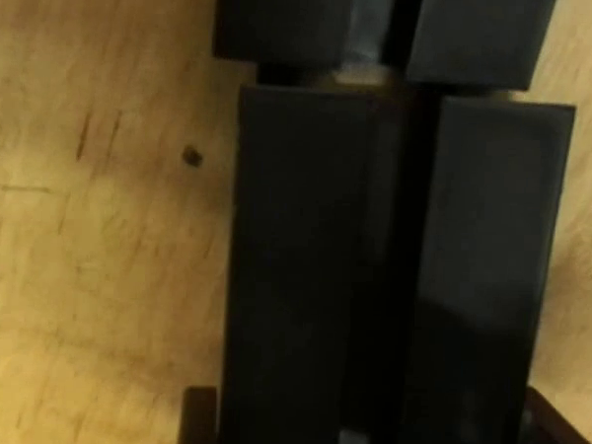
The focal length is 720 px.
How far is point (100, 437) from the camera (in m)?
0.202
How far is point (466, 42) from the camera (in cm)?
12.8
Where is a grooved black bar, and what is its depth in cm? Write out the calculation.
Location: (502, 142)
Endpoints: (411, 335), (531, 351)
Span in pixels = sqrt((531 - 411)^2 + (351 - 335)^2) = 121 px
Actual span: about 2.4 cm
Depth = focal length * actual span / span in pixels = 720 * 2.4 / 121 = 14.3 cm
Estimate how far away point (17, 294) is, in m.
0.178
